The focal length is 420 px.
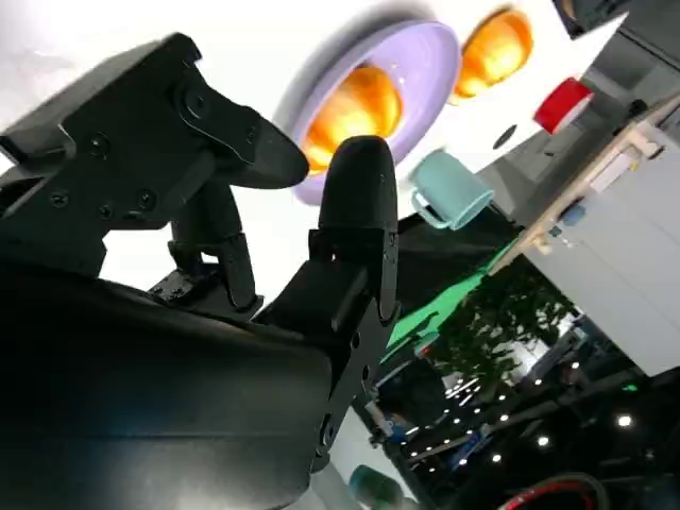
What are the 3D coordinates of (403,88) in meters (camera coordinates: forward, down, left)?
(0.395, -0.162, -0.060)

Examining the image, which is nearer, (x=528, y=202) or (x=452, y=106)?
(x=452, y=106)

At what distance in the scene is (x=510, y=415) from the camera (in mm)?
5198

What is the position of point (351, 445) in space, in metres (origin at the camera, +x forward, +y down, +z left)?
(2.170, 0.979, -0.055)

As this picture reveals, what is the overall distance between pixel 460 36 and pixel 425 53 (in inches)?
2.43

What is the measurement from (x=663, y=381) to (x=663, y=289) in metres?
3.125

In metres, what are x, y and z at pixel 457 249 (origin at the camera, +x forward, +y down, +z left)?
(1.179, -0.028, -0.330)

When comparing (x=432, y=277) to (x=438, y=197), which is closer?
(x=438, y=197)

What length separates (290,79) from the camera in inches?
11.58

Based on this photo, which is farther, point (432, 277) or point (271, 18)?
point (432, 277)

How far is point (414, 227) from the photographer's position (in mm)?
1181

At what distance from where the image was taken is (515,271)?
4.035 m

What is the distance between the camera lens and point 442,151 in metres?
0.600

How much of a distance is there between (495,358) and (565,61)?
415.7 centimetres

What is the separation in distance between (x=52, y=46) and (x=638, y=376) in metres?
5.653

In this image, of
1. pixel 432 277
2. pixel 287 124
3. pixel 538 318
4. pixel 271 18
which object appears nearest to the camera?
pixel 271 18

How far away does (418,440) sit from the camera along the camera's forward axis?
5522 millimetres

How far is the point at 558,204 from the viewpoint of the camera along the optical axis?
1979 mm

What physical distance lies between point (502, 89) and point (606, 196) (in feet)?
6.153

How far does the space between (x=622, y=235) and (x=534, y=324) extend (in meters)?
2.113

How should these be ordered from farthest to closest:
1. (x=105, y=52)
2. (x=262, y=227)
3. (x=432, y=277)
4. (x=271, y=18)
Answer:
(x=432, y=277)
(x=262, y=227)
(x=271, y=18)
(x=105, y=52)

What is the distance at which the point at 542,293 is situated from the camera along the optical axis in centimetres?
391.3

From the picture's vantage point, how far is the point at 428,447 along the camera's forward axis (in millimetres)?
5405
